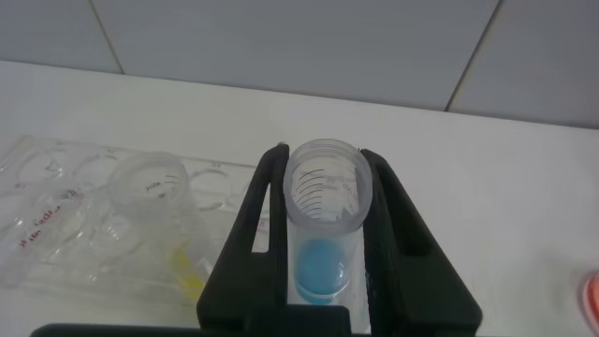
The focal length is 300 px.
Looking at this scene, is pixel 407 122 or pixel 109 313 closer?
pixel 109 313

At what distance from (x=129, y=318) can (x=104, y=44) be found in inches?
12.42

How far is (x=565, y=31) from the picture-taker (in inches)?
10.62

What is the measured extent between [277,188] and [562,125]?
393 millimetres

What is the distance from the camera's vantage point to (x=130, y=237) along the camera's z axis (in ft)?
0.73

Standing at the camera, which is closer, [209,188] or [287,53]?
[209,188]

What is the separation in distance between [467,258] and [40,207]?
35.7 cm

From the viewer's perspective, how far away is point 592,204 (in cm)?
27.0

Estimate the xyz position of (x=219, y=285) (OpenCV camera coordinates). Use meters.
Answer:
(-0.018, 0.027, 0.071)

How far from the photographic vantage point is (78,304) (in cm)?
20.7

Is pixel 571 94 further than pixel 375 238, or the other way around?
pixel 571 94

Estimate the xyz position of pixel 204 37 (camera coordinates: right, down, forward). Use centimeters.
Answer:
(-10.2, -14.7, 33.1)

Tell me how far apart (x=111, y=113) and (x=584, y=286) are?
18.19 inches

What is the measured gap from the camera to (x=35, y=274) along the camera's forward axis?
0.22m

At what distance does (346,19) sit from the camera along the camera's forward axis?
293mm

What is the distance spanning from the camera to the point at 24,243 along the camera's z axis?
0.779ft

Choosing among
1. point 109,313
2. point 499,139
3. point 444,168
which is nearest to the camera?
point 109,313

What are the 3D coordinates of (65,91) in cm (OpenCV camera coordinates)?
(-28.2, -9.8, 36.5)

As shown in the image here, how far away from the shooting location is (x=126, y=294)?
211 millimetres

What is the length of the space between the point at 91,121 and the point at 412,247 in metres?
0.37

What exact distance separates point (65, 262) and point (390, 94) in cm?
34.2

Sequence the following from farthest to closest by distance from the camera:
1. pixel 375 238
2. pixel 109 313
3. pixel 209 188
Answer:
1. pixel 209 188
2. pixel 109 313
3. pixel 375 238

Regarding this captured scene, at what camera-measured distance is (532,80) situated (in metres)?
0.31
